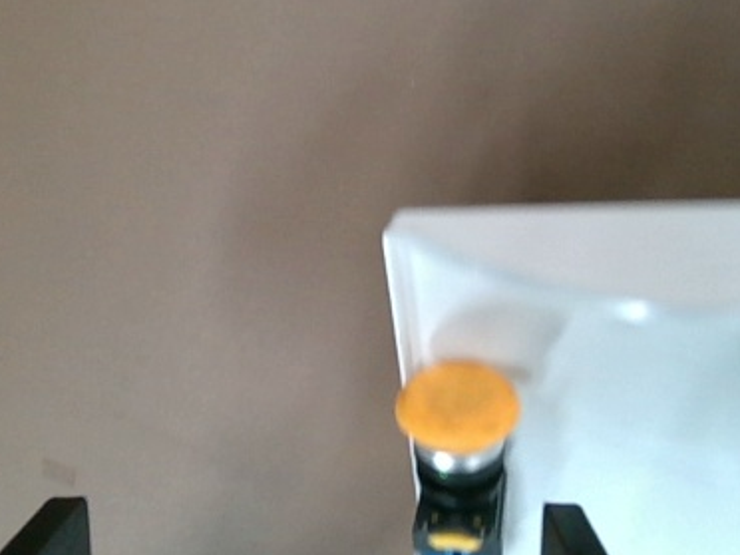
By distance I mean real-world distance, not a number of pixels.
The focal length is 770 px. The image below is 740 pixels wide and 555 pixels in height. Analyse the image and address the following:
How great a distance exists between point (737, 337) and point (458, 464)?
91 mm

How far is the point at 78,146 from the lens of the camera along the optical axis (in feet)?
1.605

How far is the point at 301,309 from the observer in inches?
20.63

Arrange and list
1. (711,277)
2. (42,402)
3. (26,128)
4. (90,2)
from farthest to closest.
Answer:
(42,402) → (26,128) → (90,2) → (711,277)

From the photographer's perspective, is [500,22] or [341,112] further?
[341,112]

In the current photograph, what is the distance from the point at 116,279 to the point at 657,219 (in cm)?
42.0

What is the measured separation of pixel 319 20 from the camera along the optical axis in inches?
16.49

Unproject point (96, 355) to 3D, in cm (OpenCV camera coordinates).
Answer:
(-20.6, 5.8, 58.2)

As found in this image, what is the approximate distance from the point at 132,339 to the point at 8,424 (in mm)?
164

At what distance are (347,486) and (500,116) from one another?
1.048 ft

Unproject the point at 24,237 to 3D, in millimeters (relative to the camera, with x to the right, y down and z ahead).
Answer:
(-241, -28, 537)

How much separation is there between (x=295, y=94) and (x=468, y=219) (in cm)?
24.8

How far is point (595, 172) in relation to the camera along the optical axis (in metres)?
0.434

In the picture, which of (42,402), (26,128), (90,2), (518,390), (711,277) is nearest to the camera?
(711,277)

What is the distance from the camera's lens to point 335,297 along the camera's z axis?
0.513m

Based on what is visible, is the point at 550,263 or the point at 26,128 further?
the point at 26,128

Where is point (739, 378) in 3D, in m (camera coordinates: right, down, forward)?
(0.107, 0.029, 0.223)

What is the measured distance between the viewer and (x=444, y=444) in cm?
23.3

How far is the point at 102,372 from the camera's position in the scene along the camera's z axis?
0.590 m

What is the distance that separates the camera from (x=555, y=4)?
39.1cm

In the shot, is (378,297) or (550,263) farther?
(378,297)

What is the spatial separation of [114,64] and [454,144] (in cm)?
20.9

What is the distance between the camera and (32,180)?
51.0 cm
